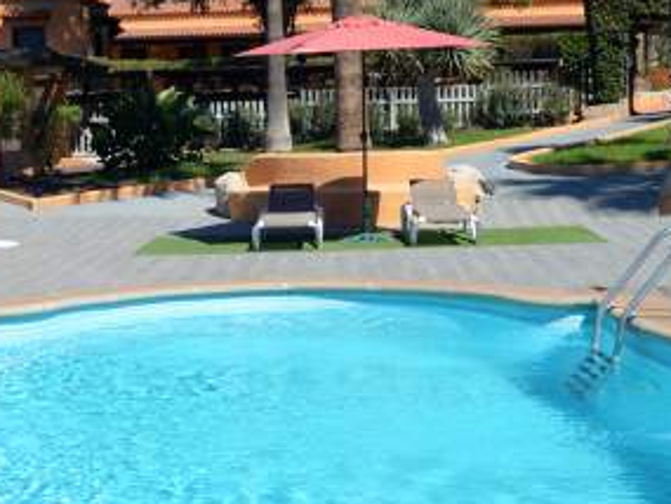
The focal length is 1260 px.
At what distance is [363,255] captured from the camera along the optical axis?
1349 cm

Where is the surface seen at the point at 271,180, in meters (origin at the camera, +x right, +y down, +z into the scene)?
(-0.82, -0.93, 16.23)

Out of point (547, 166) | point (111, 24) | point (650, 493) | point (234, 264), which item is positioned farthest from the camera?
point (111, 24)

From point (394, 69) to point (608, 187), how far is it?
12811 millimetres

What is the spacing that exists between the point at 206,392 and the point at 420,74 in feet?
80.0

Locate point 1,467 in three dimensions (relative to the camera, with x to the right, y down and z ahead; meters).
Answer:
(-1.78, 1.14, 6.64)

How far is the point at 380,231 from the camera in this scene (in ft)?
51.0

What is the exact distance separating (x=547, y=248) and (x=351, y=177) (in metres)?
2.90

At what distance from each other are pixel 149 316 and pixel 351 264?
274 cm

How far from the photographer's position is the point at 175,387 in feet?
27.6

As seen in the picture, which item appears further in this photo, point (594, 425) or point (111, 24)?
point (111, 24)

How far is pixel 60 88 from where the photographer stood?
29.0 metres

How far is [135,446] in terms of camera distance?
7012 millimetres

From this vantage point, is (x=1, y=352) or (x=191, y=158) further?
(x=191, y=158)

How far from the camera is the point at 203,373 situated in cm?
882

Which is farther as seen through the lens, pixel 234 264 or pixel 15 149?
pixel 15 149

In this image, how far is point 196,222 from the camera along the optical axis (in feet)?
59.2

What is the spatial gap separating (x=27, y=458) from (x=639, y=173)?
1805 centimetres

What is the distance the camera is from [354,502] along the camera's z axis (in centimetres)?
602

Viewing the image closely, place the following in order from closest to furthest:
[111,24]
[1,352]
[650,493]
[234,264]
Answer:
1. [650,493]
2. [1,352]
3. [234,264]
4. [111,24]

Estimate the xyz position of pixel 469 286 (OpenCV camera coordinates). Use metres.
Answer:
(1.14, 0.29, 10.84)

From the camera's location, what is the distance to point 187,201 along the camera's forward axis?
21.9m

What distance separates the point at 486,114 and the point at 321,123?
4.70 meters
